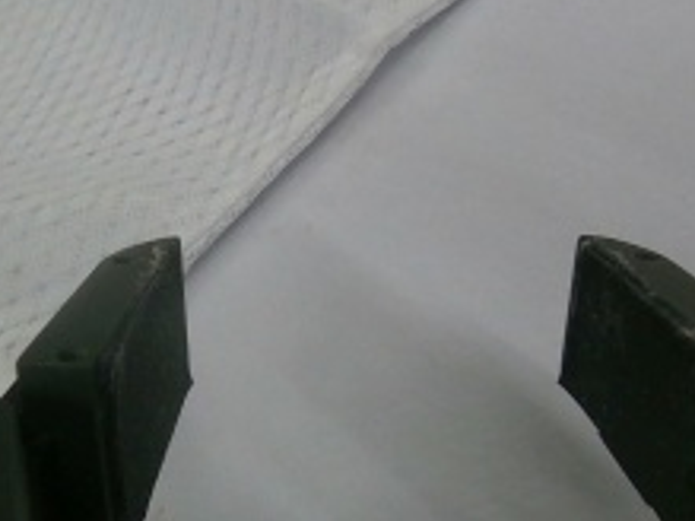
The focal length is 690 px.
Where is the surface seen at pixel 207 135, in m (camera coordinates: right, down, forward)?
(-0.036, -0.032, 0.175)

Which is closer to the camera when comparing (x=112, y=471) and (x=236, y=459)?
(x=112, y=471)

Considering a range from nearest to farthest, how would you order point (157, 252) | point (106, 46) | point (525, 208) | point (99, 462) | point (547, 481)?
point (99, 462)
point (157, 252)
point (547, 481)
point (525, 208)
point (106, 46)

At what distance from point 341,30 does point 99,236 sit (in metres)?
0.082

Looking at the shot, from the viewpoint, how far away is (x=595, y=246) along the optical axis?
0.099 metres

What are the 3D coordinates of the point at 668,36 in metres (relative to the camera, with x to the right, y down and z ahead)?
(0.074, -0.052, 0.161)

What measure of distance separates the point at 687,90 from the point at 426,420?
9.3cm

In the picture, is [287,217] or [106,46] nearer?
[287,217]

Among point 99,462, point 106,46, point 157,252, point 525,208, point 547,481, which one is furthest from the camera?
point 106,46

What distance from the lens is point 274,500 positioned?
4.99 inches

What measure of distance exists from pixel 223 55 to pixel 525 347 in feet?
0.370

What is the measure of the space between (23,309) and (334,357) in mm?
75

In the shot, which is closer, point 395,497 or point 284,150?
point 395,497

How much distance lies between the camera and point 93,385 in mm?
67

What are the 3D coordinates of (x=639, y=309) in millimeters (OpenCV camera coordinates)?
(36, 6, 85)

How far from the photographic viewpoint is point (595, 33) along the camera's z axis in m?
0.166

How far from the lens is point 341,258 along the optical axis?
0.150 meters

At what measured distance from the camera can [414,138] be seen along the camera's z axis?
161mm

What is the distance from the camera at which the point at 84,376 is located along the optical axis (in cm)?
6.7

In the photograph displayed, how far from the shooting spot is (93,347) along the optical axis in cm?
7.1

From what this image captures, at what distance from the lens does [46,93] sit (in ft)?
0.632

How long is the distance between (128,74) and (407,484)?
13.5 centimetres

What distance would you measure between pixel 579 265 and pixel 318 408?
0.059 meters
